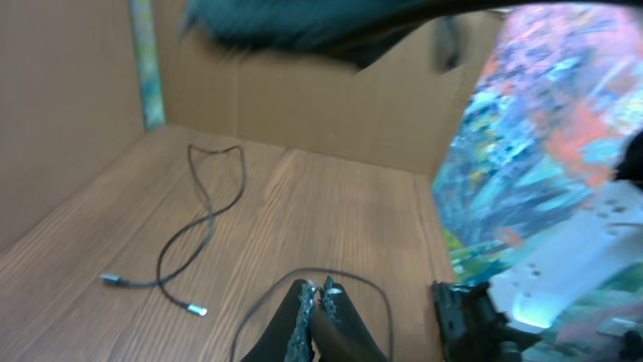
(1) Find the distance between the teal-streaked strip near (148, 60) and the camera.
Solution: Around 83.7 cm
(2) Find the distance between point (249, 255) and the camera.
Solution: Around 61.9 cm
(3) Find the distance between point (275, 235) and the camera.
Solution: Around 67.1 cm
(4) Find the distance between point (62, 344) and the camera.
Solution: Around 44.3 cm
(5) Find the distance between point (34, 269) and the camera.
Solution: Around 52.3 cm
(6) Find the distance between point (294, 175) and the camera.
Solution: Around 85.3 cm
